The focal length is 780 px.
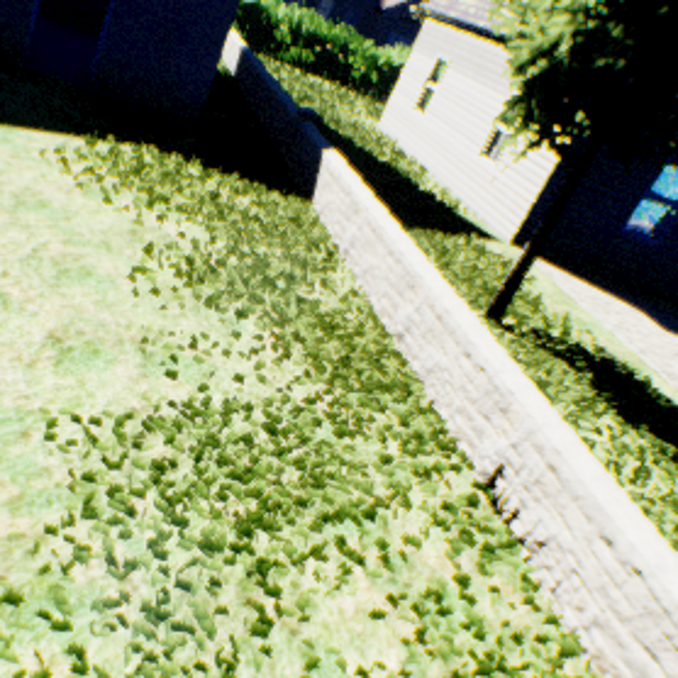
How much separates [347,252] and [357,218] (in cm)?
47

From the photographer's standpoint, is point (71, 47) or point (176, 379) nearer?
point (176, 379)

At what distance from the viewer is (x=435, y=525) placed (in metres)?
5.75

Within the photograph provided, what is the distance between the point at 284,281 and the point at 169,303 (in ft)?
6.98

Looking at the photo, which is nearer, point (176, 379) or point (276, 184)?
point (176, 379)

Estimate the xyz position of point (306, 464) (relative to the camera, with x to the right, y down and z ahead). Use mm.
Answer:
(-266, 920, 5592)

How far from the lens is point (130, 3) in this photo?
1324 centimetres

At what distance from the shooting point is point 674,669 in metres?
4.55

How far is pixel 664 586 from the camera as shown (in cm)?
476

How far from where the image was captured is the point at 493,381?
6.93 m

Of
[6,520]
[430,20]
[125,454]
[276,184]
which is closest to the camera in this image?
[6,520]

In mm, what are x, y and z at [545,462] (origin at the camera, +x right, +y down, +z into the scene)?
(1469, 941, 6035)

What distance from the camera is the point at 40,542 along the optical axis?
3.74m

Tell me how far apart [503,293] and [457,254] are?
102 inches

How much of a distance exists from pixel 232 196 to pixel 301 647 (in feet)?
27.1

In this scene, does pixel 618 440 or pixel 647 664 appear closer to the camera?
pixel 647 664

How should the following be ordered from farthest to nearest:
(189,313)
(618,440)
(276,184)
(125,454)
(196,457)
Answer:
(276,184), (618,440), (189,313), (196,457), (125,454)

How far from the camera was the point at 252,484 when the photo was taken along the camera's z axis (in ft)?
17.0

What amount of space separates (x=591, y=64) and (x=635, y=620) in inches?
257

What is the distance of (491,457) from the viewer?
261 inches

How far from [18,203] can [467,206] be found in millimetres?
12921

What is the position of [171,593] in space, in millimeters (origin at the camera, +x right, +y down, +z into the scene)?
(-891, 1353, 3929)

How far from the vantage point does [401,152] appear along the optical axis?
21916 mm
